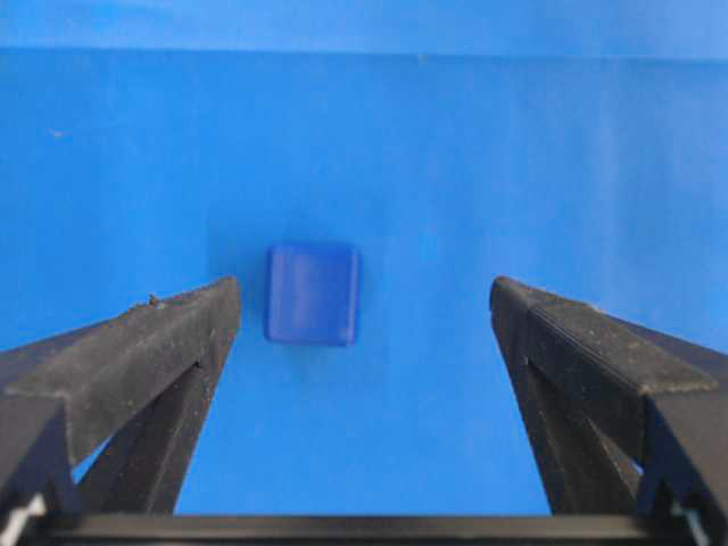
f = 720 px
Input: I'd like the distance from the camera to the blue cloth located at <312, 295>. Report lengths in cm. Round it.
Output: 30 centimeters
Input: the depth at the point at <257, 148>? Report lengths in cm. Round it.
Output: 34 centimeters
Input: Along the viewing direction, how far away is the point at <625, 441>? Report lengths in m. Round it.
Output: 0.10 meters
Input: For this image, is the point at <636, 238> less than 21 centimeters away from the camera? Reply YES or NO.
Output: NO
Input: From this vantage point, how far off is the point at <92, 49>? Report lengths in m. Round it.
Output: 0.33 meters
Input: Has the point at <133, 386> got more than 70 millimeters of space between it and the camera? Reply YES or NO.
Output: YES
